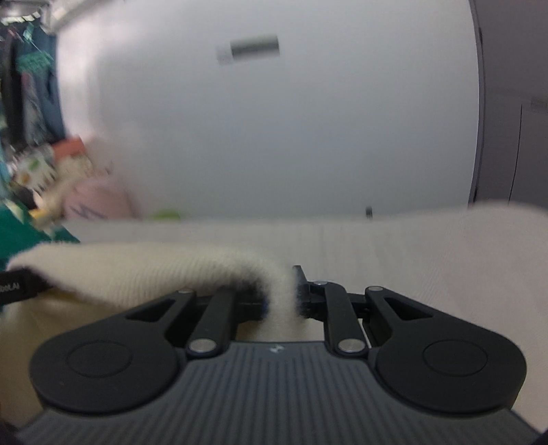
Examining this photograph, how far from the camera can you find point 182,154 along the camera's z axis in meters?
1.382

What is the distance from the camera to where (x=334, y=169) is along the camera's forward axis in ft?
4.523

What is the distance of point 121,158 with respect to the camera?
1383mm

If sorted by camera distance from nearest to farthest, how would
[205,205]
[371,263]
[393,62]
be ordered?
[371,263]
[393,62]
[205,205]

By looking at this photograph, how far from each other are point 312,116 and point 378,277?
43.27 inches

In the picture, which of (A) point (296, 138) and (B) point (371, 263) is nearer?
(B) point (371, 263)

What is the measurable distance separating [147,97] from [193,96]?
0.302 meters

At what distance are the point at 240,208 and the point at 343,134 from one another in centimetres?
73.8

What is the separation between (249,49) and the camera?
1.136 meters

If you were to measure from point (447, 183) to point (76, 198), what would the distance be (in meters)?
2.192

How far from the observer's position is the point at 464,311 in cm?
27.0

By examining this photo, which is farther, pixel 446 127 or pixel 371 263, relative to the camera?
pixel 446 127

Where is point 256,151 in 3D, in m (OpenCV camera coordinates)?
(-0.107, -0.344, 1.365)

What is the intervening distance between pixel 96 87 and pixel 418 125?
2.025m

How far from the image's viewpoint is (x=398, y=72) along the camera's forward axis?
43.77 inches

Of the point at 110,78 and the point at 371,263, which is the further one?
the point at 110,78

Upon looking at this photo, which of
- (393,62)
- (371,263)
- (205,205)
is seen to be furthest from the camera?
(205,205)

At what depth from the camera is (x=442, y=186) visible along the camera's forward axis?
1.350 meters

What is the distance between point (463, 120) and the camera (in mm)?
1171

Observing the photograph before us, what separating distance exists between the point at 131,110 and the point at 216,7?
31.38 inches

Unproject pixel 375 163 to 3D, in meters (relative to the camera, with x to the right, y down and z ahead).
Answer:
(0.571, -0.287, 1.344)

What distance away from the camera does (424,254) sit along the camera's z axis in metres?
0.389

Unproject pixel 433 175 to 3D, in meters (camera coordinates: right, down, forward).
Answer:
(0.979, -0.238, 1.331)
